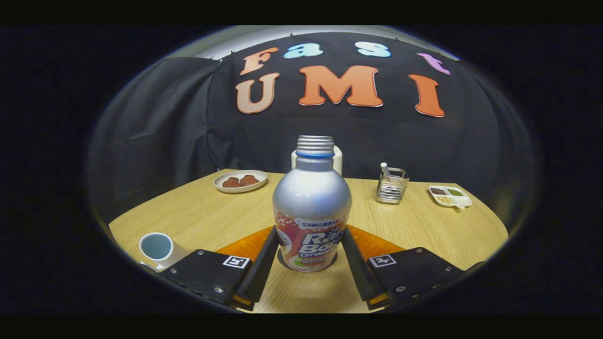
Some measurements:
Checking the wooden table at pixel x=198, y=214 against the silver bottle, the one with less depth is the silver bottle.
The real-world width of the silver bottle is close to 0.060 meters.
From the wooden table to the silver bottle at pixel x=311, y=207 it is 0.403 meters.
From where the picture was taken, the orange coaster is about 0.099 meters away.
